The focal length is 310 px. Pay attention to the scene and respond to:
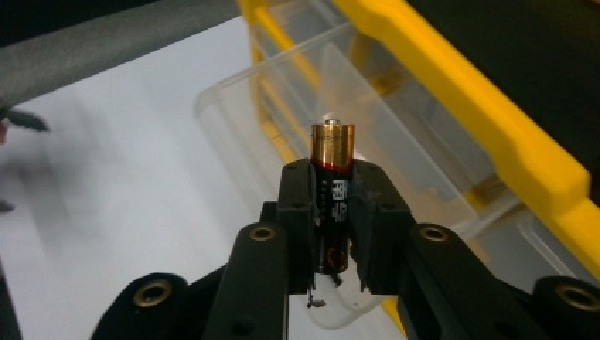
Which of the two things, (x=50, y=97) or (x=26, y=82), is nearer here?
(x=50, y=97)

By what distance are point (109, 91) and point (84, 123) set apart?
0.214 ft

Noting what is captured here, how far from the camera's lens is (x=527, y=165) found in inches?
4.34

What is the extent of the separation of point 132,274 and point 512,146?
42.0 centimetres

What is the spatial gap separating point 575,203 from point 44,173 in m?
0.556

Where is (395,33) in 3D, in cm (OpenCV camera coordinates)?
(4.4, -6.2, 14.0)

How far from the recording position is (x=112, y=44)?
3.479 feet

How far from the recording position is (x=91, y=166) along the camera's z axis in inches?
17.14

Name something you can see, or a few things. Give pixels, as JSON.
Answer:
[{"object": "battery", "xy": [330, 191]}, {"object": "pulled-out clear drawer", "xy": [368, 142]}]

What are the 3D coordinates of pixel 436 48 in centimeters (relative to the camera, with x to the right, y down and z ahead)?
(5.8, -5.1, 13.0)

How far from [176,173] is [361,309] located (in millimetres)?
393

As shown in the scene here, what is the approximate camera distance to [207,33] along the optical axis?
0.545m

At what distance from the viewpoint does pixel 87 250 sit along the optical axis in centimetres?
39.2

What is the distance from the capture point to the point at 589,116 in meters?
0.111

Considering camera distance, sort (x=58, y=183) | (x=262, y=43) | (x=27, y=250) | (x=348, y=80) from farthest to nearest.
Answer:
(x=58, y=183), (x=27, y=250), (x=262, y=43), (x=348, y=80)

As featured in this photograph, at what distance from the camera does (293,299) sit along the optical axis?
384mm

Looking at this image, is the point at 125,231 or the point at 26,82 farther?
the point at 26,82

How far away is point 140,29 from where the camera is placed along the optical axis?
109.1 centimetres
